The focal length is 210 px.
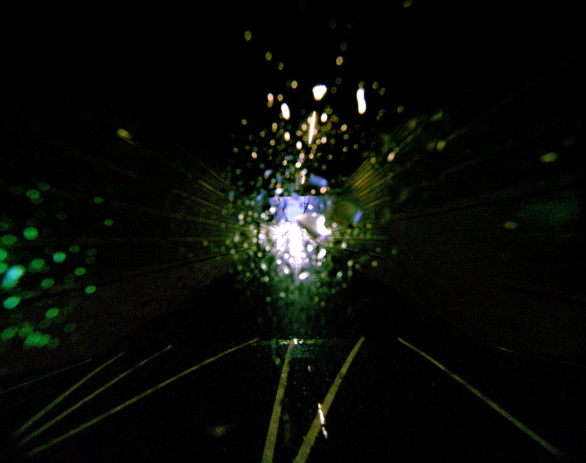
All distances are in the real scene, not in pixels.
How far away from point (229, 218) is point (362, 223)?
4.89 metres

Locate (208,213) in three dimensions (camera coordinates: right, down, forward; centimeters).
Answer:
(-249, -60, 596)

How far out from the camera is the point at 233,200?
27.3 feet

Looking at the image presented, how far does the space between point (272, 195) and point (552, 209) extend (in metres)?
17.2

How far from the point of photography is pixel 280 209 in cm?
3428

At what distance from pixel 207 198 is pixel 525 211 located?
6.13 metres

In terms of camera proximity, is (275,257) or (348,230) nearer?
(348,230)

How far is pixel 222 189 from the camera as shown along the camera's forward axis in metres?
7.09

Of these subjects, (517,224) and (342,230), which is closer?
(517,224)

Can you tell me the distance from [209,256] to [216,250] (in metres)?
0.48

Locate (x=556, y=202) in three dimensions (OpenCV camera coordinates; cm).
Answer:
(231, -28, 181)

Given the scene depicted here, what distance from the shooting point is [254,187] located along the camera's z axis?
12650 mm

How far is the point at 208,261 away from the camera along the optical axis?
594 centimetres

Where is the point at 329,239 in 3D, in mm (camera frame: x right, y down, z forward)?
(2436, 414, 14353)

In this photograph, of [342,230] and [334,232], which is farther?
[334,232]

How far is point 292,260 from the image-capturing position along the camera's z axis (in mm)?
11208

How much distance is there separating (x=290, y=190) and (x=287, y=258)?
770 centimetres

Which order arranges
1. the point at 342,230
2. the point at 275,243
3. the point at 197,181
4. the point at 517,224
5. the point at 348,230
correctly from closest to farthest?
the point at 517,224
the point at 197,181
the point at 348,230
the point at 342,230
the point at 275,243

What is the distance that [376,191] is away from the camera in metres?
5.89

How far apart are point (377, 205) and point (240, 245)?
610 centimetres

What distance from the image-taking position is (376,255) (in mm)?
5851

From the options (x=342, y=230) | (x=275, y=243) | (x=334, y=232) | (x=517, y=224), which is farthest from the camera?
(x=275, y=243)

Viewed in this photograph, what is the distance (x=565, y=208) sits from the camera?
5.76 ft
